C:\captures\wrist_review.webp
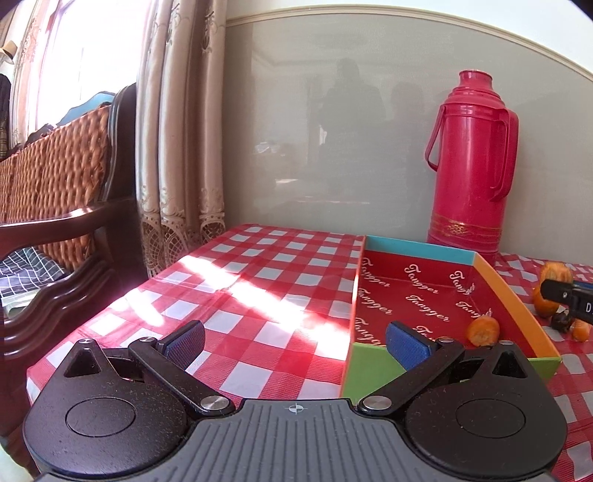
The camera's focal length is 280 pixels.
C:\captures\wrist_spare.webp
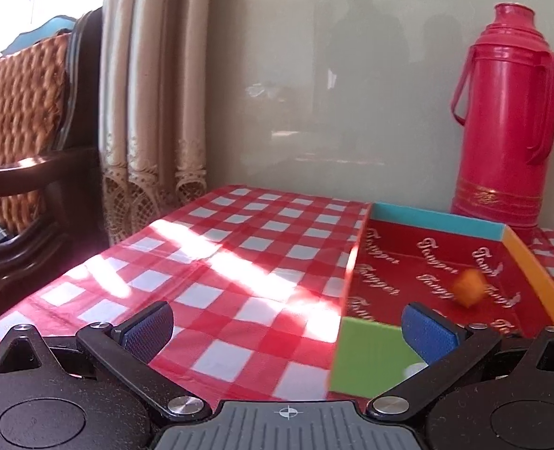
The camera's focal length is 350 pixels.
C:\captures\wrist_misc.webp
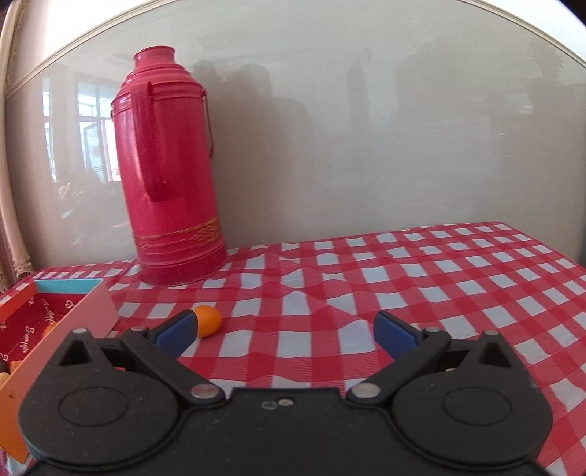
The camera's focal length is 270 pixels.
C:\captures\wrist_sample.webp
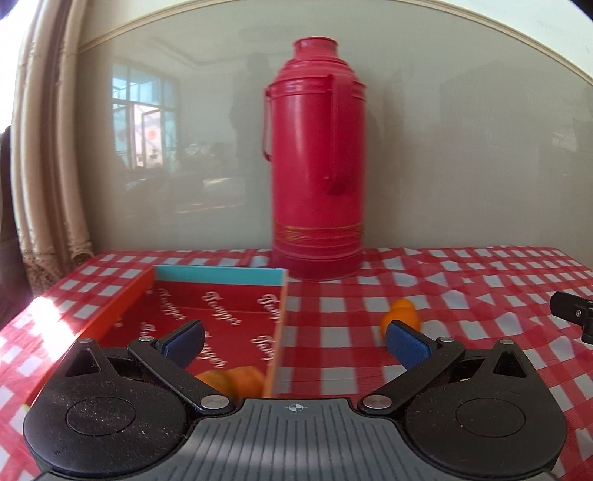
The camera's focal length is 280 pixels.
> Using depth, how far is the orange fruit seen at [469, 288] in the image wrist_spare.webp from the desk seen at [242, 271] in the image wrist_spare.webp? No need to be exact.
22 cm
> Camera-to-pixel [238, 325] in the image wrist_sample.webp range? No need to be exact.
30 cm
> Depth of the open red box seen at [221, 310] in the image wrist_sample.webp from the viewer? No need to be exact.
32 cm
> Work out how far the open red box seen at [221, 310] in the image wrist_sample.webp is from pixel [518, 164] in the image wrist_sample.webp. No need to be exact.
67 cm
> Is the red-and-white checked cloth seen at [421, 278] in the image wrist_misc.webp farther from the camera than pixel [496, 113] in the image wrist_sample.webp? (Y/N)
N
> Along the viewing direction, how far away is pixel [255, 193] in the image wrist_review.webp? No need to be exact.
65 cm
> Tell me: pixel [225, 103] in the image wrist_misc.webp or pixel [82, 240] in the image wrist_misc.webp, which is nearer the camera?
pixel [225, 103] in the image wrist_misc.webp
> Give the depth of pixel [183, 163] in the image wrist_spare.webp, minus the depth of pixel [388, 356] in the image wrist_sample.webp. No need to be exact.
40 cm
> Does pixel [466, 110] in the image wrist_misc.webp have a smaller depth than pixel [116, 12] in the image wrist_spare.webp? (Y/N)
Y
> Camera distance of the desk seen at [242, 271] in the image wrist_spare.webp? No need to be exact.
34 cm
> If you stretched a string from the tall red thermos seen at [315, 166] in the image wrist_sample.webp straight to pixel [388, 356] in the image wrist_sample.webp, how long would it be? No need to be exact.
25 cm
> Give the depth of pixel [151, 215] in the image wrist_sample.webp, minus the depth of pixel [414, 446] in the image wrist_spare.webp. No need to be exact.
50 cm
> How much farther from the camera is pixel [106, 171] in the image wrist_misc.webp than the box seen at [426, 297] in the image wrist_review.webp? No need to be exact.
14 cm
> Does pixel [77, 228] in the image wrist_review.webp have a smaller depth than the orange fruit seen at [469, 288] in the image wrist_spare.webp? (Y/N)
N
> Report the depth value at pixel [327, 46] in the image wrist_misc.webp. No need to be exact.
39 cm
